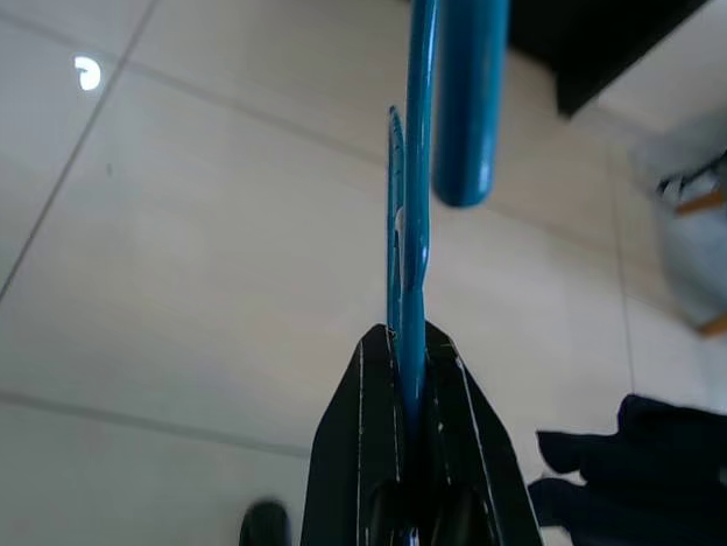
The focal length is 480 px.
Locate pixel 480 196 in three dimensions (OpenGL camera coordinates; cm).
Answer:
(1.8, 1.2, -7.2)

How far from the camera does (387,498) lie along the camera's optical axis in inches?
2.51

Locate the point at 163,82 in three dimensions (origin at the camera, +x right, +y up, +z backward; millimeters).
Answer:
(-357, 342, -859)

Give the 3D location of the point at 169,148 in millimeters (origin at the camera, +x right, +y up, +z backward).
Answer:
(-332, 213, -824)

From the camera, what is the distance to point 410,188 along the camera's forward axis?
2.97 inches

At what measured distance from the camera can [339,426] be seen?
0.242 feet

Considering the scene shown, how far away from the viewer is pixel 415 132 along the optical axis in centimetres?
7.3

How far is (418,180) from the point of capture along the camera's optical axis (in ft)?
0.244

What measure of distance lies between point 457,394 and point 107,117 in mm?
902

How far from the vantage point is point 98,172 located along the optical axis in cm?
77.7

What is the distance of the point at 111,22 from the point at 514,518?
105.0cm

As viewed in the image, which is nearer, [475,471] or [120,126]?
[475,471]

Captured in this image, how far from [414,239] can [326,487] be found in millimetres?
39

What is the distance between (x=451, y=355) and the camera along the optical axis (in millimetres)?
82

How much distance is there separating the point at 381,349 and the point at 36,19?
102.8cm

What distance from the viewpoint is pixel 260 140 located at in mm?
886

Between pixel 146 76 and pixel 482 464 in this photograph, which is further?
pixel 146 76

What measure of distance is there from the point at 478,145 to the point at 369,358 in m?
0.040

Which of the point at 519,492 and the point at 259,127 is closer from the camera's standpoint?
the point at 519,492

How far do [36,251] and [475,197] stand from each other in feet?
2.672

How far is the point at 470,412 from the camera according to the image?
2.88 inches
